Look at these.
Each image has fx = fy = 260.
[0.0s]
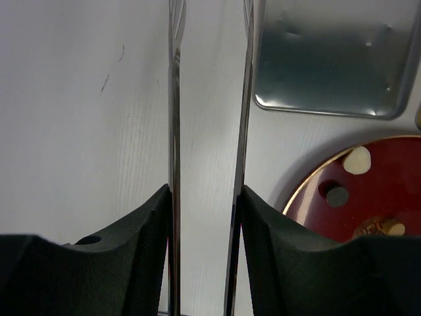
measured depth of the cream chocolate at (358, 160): 310 mm
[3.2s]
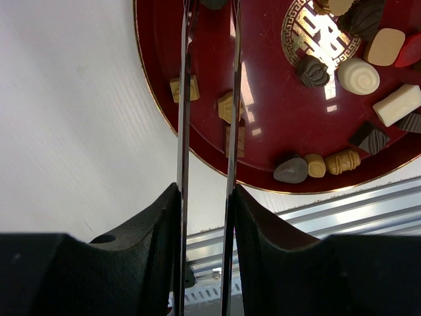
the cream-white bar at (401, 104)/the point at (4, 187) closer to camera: The cream-white bar at (401, 104)
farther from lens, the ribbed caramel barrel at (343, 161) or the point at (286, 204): The point at (286, 204)
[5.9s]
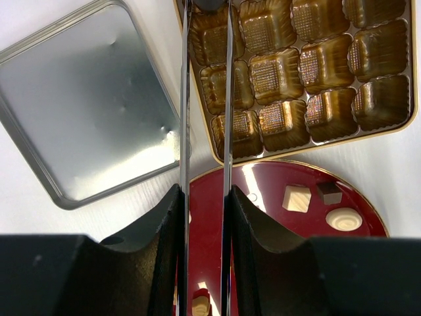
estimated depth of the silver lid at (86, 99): 286 mm
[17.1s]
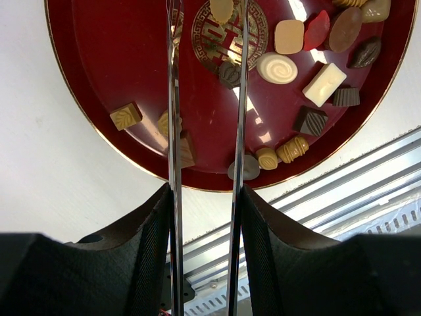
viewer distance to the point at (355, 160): 293 mm
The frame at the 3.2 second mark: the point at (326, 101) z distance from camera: 241 mm
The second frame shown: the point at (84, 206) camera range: 300 mm
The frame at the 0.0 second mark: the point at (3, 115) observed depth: 320 mm
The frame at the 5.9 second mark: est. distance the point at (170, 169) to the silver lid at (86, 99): 122 mm
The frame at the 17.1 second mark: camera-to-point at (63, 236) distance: 329 mm
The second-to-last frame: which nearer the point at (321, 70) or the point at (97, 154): The point at (321, 70)
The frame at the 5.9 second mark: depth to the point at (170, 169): 301 mm
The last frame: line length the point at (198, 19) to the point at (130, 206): 217 mm
